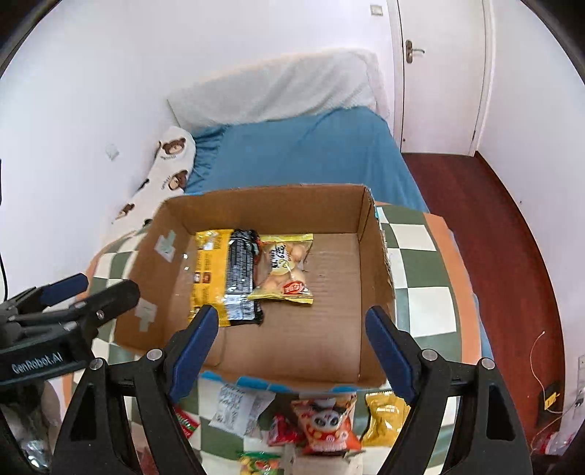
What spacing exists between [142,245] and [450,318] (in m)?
0.487

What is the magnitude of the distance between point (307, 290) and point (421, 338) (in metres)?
0.183

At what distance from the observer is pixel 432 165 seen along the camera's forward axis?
1520mm

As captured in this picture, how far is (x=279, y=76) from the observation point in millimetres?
1186

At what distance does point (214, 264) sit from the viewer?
1.096 ft

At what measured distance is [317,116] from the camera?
132.2 cm

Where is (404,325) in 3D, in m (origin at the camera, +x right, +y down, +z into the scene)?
(0.161, 0.111, 0.280)

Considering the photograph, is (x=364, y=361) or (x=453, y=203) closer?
(x=364, y=361)

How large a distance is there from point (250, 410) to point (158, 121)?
1.799 metres

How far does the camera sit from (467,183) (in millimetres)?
1355

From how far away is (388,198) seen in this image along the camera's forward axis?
0.814 meters

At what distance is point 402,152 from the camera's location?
167.3cm

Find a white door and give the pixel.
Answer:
[439, 73]

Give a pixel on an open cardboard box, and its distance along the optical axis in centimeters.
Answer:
(373,256), 27.4 centimeters

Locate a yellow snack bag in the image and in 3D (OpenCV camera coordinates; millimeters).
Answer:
(205, 274), at (-134, 42, 329)

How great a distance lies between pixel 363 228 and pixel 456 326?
0.215 metres

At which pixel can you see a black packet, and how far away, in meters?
[240,278], 0.326 meters

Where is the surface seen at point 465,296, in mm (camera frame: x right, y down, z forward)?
(281, 80, 279)

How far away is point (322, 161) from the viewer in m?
1.034

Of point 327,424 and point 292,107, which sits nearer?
point 327,424

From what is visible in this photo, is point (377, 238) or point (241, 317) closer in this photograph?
point (377, 238)
